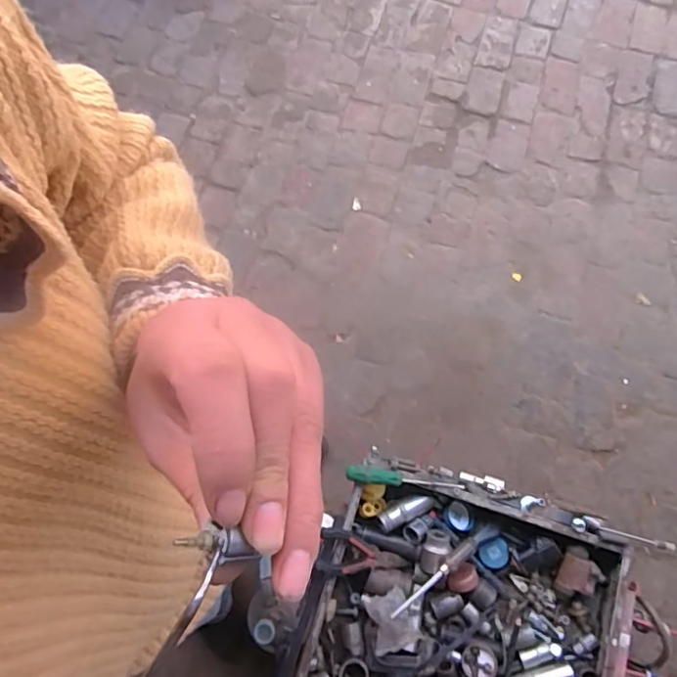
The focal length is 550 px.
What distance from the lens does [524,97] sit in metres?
1.78

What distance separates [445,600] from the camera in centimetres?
67.4

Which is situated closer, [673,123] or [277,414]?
[277,414]

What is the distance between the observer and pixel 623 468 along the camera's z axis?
53.99 inches

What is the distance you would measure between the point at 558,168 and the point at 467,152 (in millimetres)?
280

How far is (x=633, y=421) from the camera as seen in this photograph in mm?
1414

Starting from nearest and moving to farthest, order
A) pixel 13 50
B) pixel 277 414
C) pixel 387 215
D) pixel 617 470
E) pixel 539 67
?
pixel 277 414
pixel 13 50
pixel 617 470
pixel 387 215
pixel 539 67

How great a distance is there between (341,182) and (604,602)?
53.53 inches

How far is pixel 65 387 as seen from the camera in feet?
0.77

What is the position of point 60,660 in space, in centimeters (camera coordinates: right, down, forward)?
(-14.5, 16.8, 28.5)

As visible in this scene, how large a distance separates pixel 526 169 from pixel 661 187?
39.3cm

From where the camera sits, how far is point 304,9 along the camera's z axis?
189.9 cm

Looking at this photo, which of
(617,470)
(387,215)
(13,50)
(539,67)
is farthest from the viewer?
(539,67)

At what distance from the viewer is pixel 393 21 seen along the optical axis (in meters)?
1.89

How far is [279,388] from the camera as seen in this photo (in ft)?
0.54

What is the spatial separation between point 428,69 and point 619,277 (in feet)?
3.02

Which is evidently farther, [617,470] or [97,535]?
[617,470]

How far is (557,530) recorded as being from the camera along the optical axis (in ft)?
2.17

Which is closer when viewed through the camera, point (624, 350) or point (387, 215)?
point (624, 350)

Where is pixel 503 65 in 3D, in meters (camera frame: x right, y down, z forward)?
(0.552, -0.915, 1.824)

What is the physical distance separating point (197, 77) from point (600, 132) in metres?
1.33

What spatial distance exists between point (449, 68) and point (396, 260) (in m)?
0.72

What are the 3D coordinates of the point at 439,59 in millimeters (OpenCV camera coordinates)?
(339, -935, 1826)
